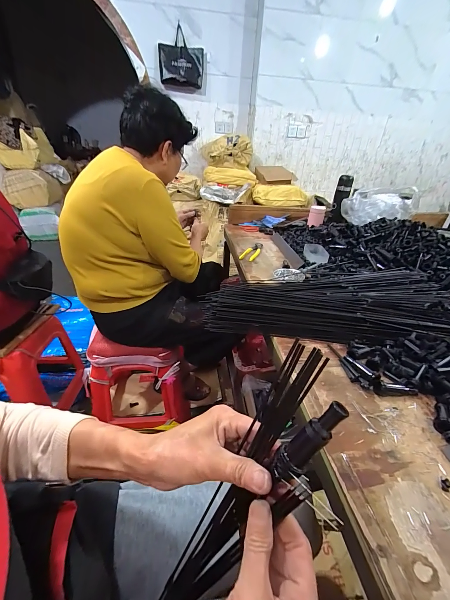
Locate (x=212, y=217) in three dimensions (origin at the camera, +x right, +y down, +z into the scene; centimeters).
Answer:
(-9.8, -66.2, 210.8)

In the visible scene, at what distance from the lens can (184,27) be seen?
2032 millimetres

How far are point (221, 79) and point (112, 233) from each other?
7.096 feet

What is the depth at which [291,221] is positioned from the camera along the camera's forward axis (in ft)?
3.780

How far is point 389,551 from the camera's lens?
0.856 ft

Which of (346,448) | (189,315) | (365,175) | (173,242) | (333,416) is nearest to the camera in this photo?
(333,416)

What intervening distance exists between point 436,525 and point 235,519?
228 mm

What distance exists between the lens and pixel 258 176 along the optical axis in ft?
6.948

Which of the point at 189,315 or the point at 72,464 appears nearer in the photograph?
the point at 72,464

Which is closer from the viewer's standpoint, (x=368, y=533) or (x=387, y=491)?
(x=368, y=533)

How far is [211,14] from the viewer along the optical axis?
6.211 feet

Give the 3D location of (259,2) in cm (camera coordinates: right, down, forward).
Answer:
(24.3, -212.7, 188.2)

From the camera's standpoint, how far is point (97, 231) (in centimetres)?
69.6

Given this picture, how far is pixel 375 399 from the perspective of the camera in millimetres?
418

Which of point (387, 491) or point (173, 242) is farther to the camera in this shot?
point (173, 242)

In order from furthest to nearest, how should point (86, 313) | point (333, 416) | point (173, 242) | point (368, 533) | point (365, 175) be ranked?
point (365, 175), point (86, 313), point (173, 242), point (368, 533), point (333, 416)

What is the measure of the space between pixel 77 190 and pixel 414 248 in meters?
0.961

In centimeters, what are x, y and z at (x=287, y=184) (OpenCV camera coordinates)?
(49.0, -89.9, 205.4)

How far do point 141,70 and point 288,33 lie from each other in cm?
115.9

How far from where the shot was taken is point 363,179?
245.9 cm

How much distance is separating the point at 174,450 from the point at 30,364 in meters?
0.905

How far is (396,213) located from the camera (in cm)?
100.2

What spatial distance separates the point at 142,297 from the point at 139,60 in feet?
7.609
